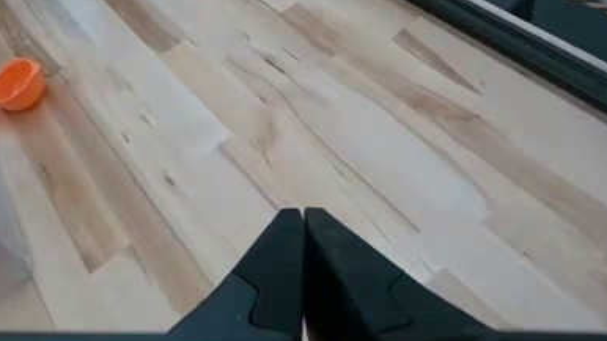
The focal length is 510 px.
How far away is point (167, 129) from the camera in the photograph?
501mm

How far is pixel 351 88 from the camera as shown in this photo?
48.9 centimetres

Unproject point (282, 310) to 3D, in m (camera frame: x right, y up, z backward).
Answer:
(-0.003, -0.018, -0.066)

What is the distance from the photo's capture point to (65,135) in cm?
52.2

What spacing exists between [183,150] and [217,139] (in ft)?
0.115

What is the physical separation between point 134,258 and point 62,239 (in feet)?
0.266

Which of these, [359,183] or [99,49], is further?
[99,49]

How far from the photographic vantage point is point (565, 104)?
1.449 feet

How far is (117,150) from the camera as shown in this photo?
49.9 cm

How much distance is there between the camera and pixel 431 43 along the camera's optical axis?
0.501 meters

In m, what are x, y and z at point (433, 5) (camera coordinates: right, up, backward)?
(0.127, 0.164, -0.515)

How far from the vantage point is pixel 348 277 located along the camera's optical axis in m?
0.075

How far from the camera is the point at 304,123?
47.7 centimetres

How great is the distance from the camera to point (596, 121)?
429 millimetres

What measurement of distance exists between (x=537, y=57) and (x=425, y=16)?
0.380ft

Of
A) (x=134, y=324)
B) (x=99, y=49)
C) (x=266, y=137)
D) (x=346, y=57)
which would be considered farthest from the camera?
(x=99, y=49)

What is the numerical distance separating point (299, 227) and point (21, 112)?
1.858 ft

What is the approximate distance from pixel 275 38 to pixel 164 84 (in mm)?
129

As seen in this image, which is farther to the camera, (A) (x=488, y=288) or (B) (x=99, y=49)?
(B) (x=99, y=49)

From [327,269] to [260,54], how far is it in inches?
18.78

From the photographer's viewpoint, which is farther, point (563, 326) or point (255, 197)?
point (255, 197)

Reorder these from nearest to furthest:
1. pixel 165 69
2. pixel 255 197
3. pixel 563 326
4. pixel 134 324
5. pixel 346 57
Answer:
pixel 563 326, pixel 134 324, pixel 255 197, pixel 346 57, pixel 165 69

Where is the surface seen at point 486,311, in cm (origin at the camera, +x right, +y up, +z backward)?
(12.4, -9.6, -36.8)
